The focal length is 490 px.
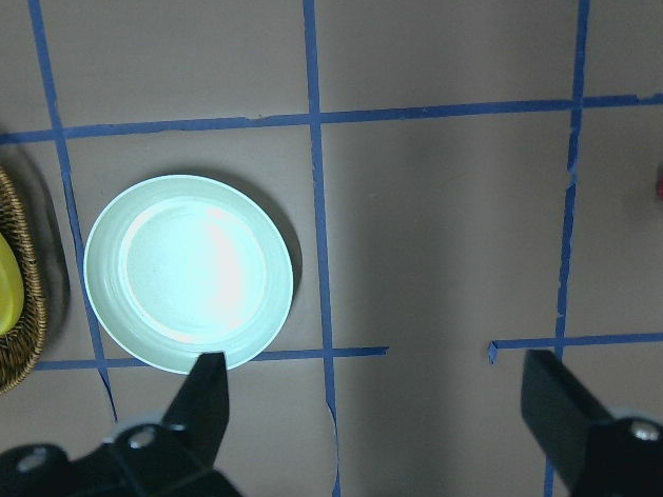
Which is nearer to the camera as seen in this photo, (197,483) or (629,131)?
(197,483)

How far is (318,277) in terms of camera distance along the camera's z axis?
49.1cm

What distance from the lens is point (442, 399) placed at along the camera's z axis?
52.6 cm

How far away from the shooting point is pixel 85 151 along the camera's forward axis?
1.512 feet

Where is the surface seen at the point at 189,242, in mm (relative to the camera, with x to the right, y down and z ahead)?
(-137, -6, 478)

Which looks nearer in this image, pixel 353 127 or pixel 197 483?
pixel 197 483

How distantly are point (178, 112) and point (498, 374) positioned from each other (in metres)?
0.412

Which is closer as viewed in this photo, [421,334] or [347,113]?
[347,113]

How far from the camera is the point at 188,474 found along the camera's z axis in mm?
82

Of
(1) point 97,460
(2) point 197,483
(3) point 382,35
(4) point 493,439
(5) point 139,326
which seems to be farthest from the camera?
(4) point 493,439

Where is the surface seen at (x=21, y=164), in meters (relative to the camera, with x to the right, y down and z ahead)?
(-0.291, -0.079, 0.465)

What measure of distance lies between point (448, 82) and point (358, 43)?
0.087 metres

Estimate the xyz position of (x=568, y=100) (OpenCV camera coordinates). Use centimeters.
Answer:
(21.5, -13.4, 44.2)

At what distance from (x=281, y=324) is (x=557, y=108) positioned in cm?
32.6

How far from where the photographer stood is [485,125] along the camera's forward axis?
0.449 m

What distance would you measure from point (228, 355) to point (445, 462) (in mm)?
270

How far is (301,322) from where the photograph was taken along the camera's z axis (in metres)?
0.504

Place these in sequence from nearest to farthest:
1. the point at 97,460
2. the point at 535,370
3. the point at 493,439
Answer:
the point at 97,460 < the point at 535,370 < the point at 493,439

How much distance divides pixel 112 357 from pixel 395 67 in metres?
0.405

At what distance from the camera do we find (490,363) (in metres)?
0.513

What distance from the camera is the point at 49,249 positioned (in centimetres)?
48.7

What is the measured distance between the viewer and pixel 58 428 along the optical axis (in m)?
0.543

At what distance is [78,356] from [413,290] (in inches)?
13.98
